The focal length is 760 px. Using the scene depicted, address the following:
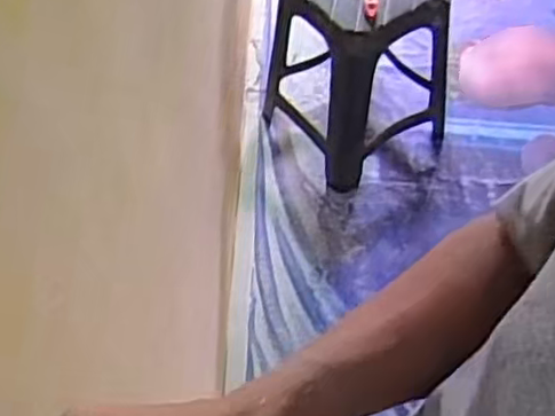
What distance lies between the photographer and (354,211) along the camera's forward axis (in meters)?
1.78

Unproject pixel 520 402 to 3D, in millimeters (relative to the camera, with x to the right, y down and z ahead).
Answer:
(94, 76, 297)

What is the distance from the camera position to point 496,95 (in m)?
2.07

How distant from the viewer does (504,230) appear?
0.44 metres

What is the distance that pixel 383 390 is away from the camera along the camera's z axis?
0.41m

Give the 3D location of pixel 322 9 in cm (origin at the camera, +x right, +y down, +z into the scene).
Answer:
(9.0, -40.1, 155.6)

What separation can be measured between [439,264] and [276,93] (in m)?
1.42

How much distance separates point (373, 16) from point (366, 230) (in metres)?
0.49

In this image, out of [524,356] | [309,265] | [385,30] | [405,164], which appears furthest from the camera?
[405,164]

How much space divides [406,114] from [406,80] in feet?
0.35

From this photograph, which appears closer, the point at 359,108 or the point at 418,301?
the point at 418,301

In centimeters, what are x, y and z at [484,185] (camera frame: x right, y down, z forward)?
(47.9, -5.2, 178.2)

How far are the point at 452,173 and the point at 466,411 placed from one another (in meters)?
1.53

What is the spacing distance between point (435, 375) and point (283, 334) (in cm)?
119.1

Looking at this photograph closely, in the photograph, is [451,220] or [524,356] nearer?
[524,356]

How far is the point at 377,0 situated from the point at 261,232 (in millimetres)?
567

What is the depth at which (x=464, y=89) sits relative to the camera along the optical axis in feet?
6.75

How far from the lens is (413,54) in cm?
198.7

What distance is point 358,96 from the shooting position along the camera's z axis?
1.60 m

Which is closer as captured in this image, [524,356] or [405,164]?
[524,356]

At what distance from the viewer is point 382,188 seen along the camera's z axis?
181.2cm

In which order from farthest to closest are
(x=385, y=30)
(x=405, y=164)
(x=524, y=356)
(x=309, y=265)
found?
(x=405, y=164) → (x=309, y=265) → (x=385, y=30) → (x=524, y=356)

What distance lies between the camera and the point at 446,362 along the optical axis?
408mm
